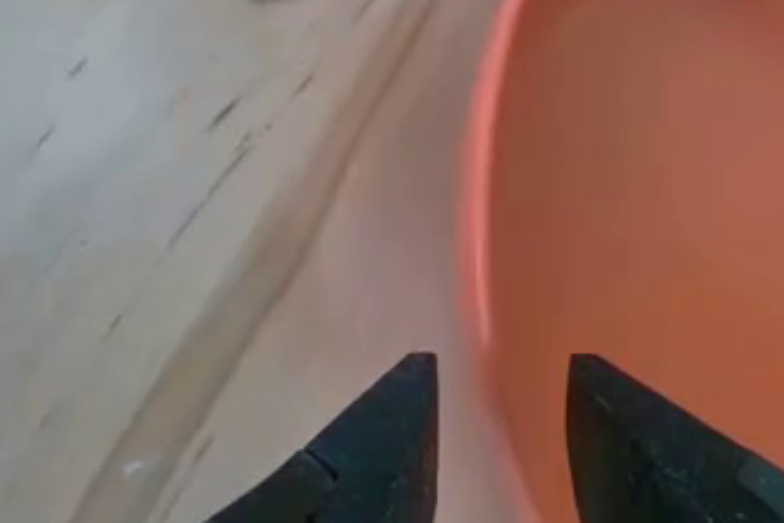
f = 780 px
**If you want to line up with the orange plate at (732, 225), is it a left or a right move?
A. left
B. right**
B. right

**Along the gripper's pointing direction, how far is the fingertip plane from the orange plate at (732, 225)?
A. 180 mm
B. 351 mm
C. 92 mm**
C. 92 mm

